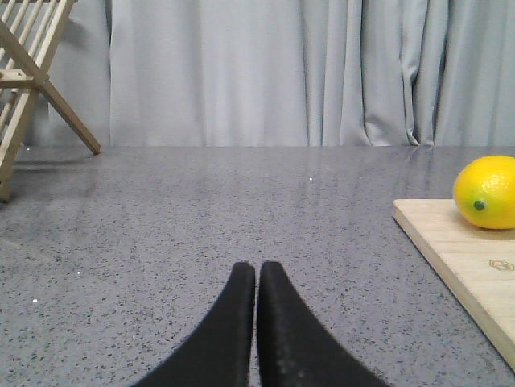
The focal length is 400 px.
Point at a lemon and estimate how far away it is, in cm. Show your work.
Position in the image: (484, 189)
Endpoints: (484, 156), (484, 227)
Size in pixels = 227 - 156 = 71 px
Real size ~ 6.3 cm
Distance from the camera = focal length * real size / size in pixels = 400 * 6.3 / 71 = 35.5 cm
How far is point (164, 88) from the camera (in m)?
0.70
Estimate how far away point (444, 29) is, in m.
0.68
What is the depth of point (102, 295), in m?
0.29
